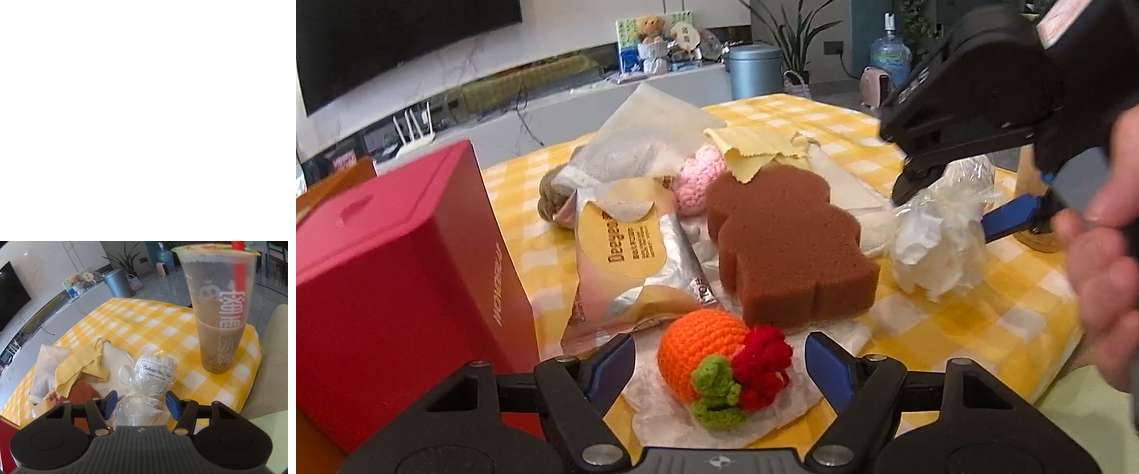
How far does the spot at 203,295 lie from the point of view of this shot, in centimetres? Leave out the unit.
10.5
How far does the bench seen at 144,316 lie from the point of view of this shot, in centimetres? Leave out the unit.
35.3
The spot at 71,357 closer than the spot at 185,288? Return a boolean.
true
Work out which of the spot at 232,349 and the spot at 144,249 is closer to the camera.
spot at 232,349
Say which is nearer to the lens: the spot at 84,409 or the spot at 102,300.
spot at 84,409
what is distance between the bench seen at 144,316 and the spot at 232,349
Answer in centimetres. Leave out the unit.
25.9
